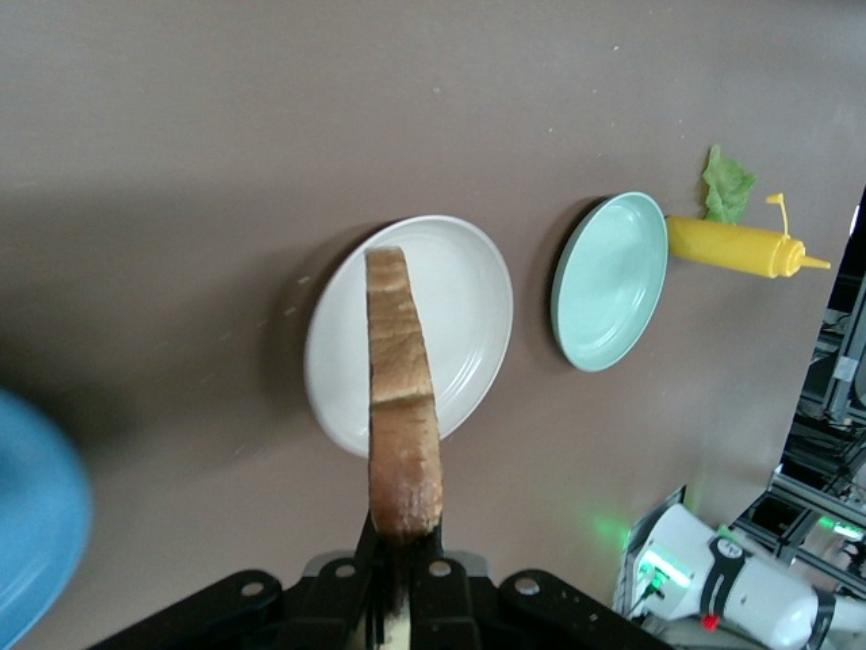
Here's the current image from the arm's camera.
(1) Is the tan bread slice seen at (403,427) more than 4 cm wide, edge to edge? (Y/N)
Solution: N
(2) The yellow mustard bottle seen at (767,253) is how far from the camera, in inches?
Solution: 22.2
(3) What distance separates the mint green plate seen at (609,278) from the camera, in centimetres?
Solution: 60.3
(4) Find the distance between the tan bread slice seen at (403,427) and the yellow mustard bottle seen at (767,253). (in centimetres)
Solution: 58.0
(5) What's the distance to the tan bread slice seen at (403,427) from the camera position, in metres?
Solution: 0.130
